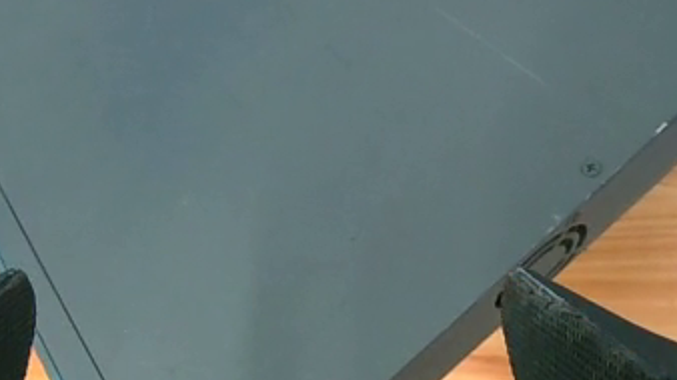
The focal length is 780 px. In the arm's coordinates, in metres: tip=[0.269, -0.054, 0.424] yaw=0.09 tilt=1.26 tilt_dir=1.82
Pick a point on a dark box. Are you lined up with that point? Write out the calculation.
Dark box: pixel (345, 11)
Spot straight below the gripper: (412, 357)
Error right in the image ≈ -0.016 m
Error up in the image ≈ 0.123 m
Image right, in the arm's axes = (cos(yaw), sin(yaw)) = (cos(0.09), sin(0.09)) = (0.996, 0.090)
Image up, in the arm's axes = (-sin(yaw), cos(yaw)) = (-0.090, 0.996)
Move = error right × image right + error up × image up = -0.016 × (0.996, 0.090) + 0.123 × (-0.090, 0.996) = (-0.027, 0.121) m
Goal = tip + move = (0.269, -0.054) + (-0.027, 0.121) = (0.242, 0.067) m
Length of the move = √((-0.027)² + 0.121²) = 0.124 m
Lined up (within 0.02 m)? 0.124 ≥ 0.02, so no
